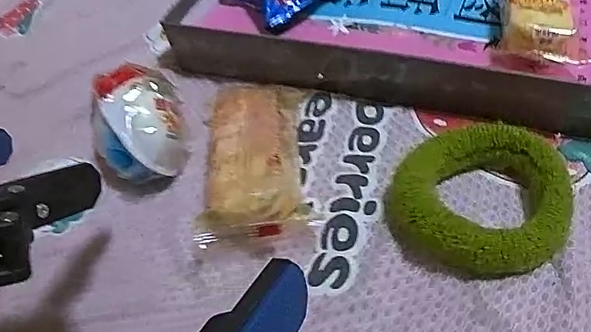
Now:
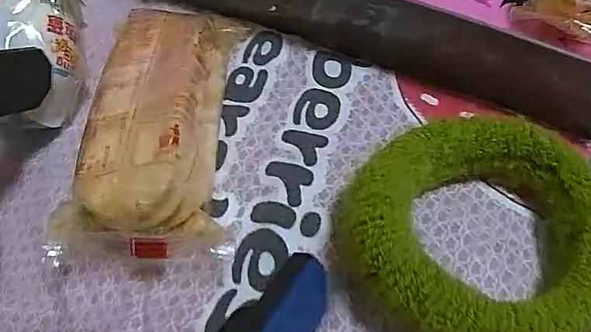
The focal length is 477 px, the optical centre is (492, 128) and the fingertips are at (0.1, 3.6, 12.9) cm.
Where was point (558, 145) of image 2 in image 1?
[526, 136]
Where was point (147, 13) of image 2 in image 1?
[231, 89]
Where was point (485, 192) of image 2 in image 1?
[484, 175]
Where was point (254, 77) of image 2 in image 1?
[316, 125]
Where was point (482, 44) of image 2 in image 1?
[472, 79]
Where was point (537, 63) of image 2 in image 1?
[513, 86]
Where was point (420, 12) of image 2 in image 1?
[425, 64]
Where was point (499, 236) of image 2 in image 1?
[495, 201]
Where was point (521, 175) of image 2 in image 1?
[505, 160]
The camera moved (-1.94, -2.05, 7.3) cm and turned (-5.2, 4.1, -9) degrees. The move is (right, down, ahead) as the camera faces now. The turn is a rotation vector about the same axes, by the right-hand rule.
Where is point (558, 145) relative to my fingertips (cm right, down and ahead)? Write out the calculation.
Match in image 1: (526, 136)
Lens distortion: small
Corrected for the turn = (526, 136) rotated by (5.2, -4.1, 9) degrees = (494, 95)
Disparity in x = 494 − 558 = -64 px
Pixels from centre = 494 − 492 = 2 px
Depth = (focal length × move right − pixels from centre × move ahead) ÷ disparity = (477 × (-1.94) − 2 × 7.3) ÷ (-64) = (-925.38 − 14.6) ÷ (-64) = -939.98 ÷ (-64) = 14.7 cm
Right of the camera = (x − centre x) × depth ÷ focal length = (558 − 492) × 14.7 ÷ 477 = 2.0 cm
Down from the camera = (y − centre y) × depth ÷ focal length = (145 − 128) × 14.7 ÷ 477 = 0.5 cm
From the fingertips = (right, down, depth) − fingertips = (2.0, 0.5, 14.7) − (0.1, 3.6, 12.9) = (1.9, -3.1, 1.8) cm
Between the fingers? no
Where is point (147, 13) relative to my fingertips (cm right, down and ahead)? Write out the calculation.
Match in image 1: (231, 89)
Lens distortion: too large to triangulate
Estimated depth ≈ 13.6 cm
Right of the camera ≈ -12.5 cm
Down from the camera ≈ -4.2 cm
From the fingertips = (right, down, depth) − fingertips = (-12.5, -4.2, 13.6) − (0.1, 3.6, 12.9) = (-12.6, -7.8, 0.7) cm
Between the fingers? no
